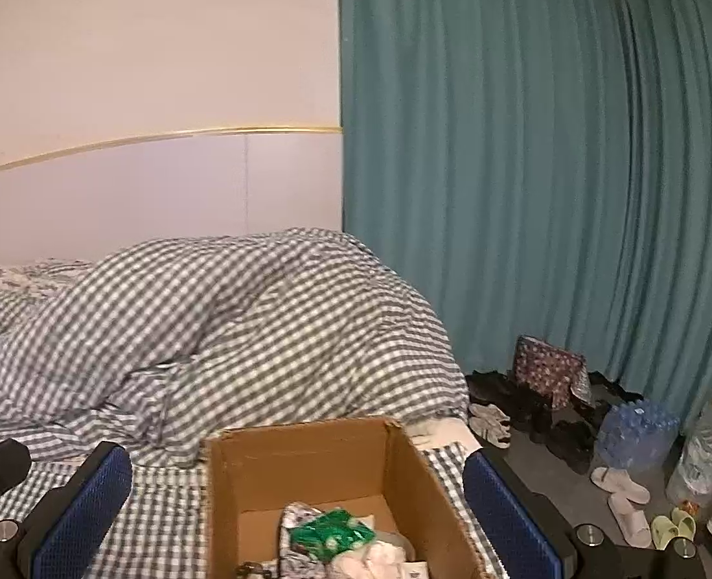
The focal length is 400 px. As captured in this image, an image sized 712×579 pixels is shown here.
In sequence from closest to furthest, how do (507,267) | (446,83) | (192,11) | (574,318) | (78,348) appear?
(78,348) → (192,11) → (446,83) → (507,267) → (574,318)

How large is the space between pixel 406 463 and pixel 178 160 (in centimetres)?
120.2

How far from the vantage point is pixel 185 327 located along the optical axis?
551mm

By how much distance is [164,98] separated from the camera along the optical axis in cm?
113.7

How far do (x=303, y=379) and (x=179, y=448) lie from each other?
21.7 cm

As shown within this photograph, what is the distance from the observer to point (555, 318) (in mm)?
1883

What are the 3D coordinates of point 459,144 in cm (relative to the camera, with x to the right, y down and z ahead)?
(41.6, -57.1, 147.9)

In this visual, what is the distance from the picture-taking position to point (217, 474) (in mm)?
386

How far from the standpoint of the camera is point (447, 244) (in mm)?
1594

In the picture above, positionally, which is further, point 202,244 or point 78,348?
point 202,244

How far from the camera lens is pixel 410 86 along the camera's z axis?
4.480ft

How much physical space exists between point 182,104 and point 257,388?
108.3 centimetres

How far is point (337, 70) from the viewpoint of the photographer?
4.099 ft

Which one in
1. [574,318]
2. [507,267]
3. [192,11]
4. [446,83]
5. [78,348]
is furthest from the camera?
[574,318]

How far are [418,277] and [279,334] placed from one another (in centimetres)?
109.1

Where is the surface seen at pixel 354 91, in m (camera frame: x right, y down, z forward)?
(0.013, -0.705, 1.309)

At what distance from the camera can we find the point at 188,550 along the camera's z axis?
388mm

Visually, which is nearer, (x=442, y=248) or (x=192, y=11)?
(x=192, y=11)

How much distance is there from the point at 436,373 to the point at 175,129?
1.13m

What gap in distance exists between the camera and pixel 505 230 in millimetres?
1652

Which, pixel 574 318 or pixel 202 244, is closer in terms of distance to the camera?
pixel 202 244

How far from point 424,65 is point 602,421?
1664 mm

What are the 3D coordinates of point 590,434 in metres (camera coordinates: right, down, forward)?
(1.036, 0.581, 1.432)
